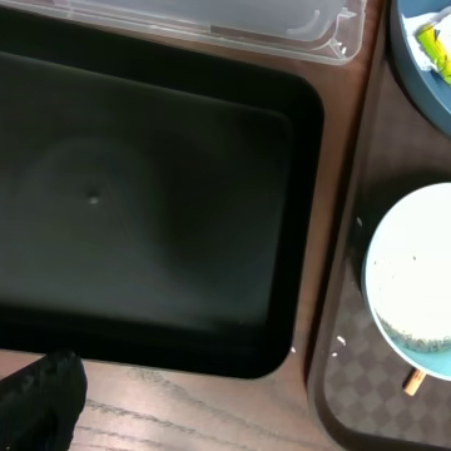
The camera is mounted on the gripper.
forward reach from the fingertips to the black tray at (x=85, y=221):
7 in
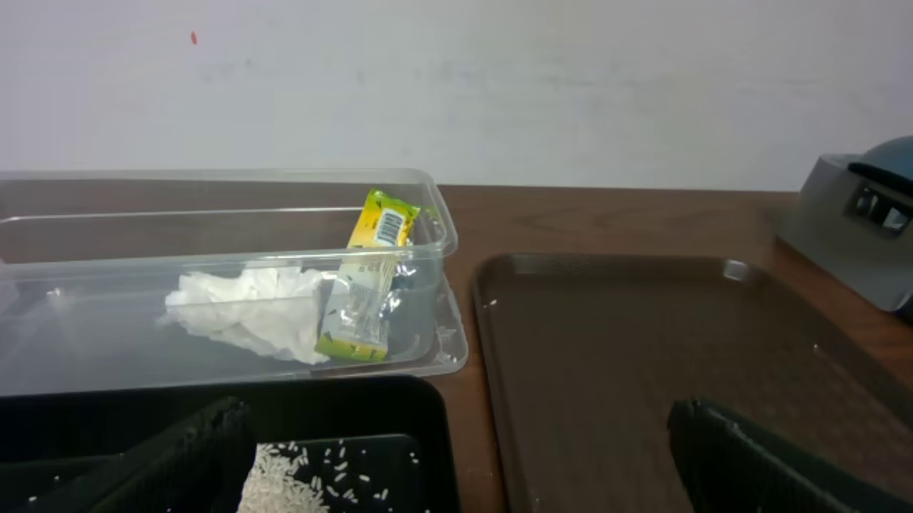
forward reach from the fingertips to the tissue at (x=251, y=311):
8 in
